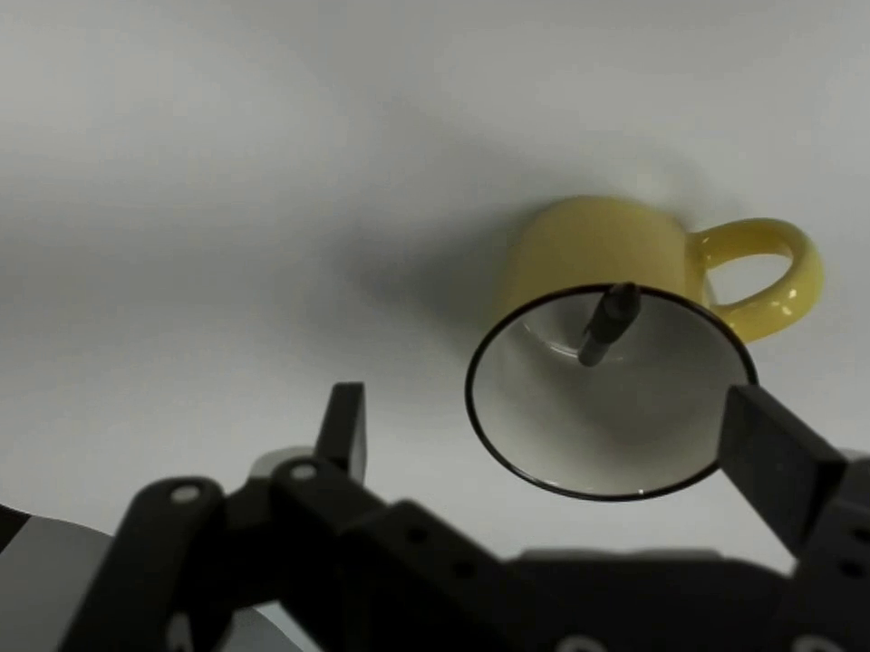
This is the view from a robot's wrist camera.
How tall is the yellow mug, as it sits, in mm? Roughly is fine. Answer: It stands 76 mm high.
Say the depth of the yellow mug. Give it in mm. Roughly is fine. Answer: It's 238 mm away.
